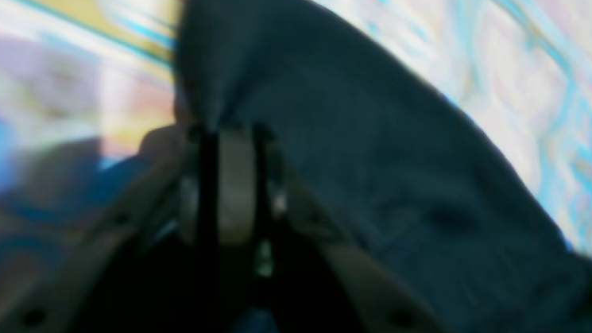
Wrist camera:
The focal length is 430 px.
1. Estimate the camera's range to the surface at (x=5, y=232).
Estimated at 10 centimeters.
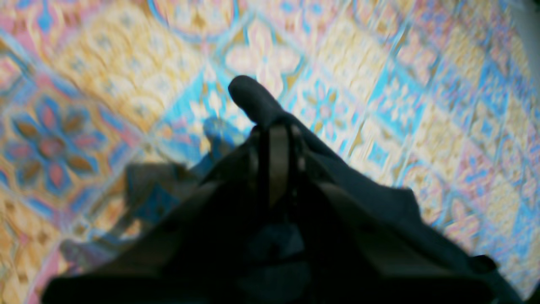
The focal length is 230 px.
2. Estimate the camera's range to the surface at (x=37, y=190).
Estimated at 16 centimeters.
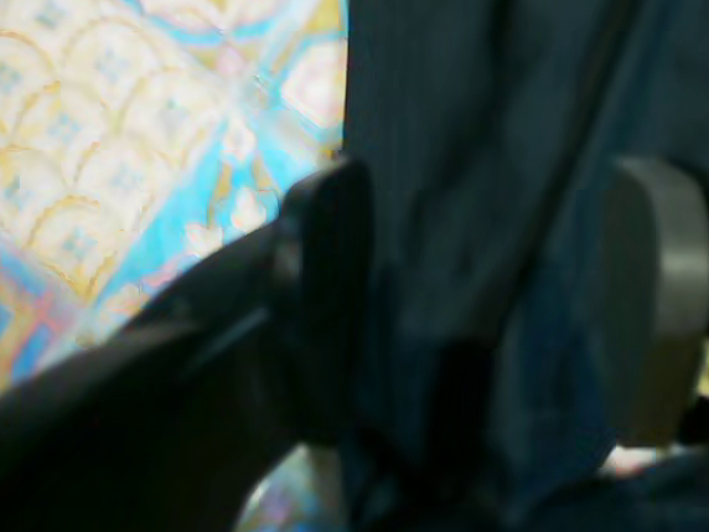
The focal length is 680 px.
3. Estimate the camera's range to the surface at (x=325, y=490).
Estimated at 25 centimeters.
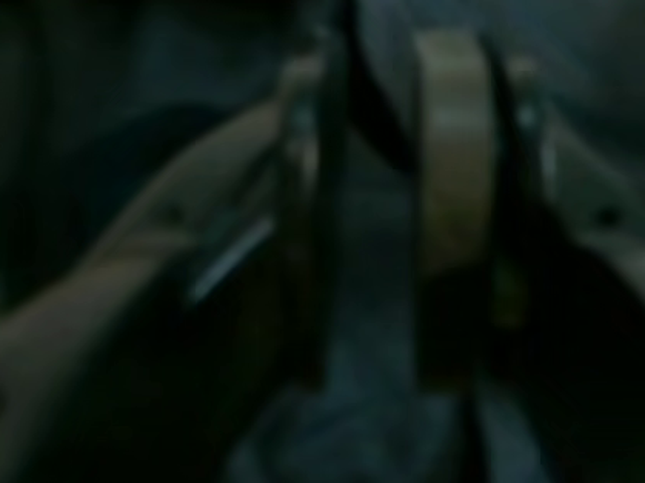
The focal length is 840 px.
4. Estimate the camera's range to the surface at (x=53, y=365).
Estimated at 7 centimeters.
